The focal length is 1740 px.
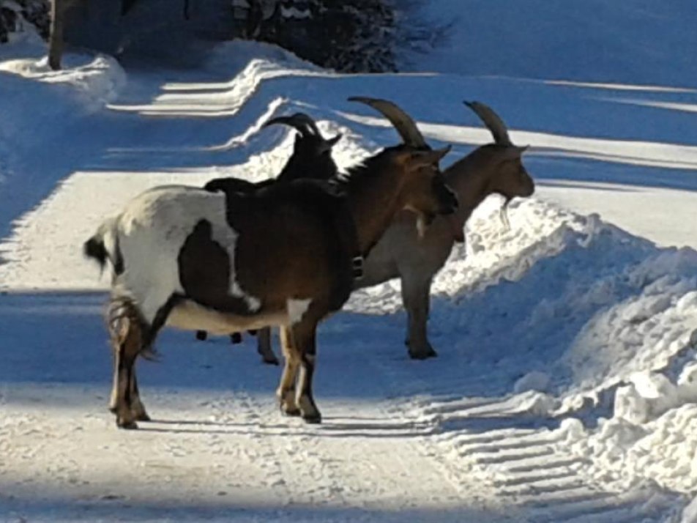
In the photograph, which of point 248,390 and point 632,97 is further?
point 632,97

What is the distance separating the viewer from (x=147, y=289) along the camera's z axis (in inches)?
371

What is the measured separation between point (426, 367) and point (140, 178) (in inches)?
511

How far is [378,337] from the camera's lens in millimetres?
12805

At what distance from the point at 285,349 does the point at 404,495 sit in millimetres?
2055

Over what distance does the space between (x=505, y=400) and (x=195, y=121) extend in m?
26.6

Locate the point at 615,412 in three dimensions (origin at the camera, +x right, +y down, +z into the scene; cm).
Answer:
(141, 79, 918)

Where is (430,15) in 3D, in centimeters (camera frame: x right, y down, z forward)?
(366, -1105, 7794)

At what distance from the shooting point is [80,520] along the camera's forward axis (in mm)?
7738

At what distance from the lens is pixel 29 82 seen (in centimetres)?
4066

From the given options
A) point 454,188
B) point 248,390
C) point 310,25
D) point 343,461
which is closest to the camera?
point 343,461

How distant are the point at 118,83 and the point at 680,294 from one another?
131 feet

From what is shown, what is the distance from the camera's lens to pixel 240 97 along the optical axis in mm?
43719

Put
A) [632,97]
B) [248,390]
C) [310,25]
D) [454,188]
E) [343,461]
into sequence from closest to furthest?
[343,461]
[248,390]
[454,188]
[632,97]
[310,25]

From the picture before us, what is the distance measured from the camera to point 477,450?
917cm

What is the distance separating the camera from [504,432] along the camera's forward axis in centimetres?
961

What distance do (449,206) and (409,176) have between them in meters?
0.35

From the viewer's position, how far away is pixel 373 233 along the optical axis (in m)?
10.5

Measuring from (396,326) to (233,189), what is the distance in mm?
2123

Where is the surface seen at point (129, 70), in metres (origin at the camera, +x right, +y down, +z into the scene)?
(-7.64, -6.64, 60.53)

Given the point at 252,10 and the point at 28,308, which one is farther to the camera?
the point at 252,10

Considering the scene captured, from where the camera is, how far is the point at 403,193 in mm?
10672

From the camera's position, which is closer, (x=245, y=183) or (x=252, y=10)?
(x=245, y=183)
